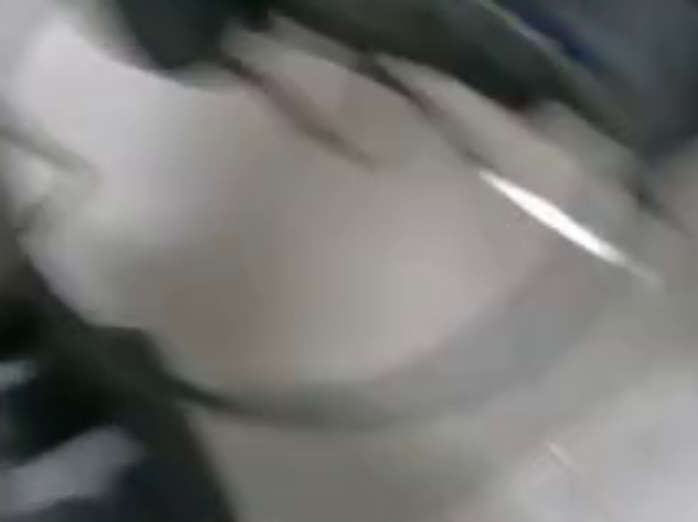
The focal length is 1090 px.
> I want to know how far the spot at (226, 223) is from the camera. Give it in millimetres. Roughly is fine. Digits only.
823
> how far is the spot at (289, 160) from the spot at (623, 480) in real life
Give it in millimetres. Roughly is fine. Digits only.
486
> the spot at (289, 160) or the spot at (603, 355) nearer to camera
spot at (289, 160)
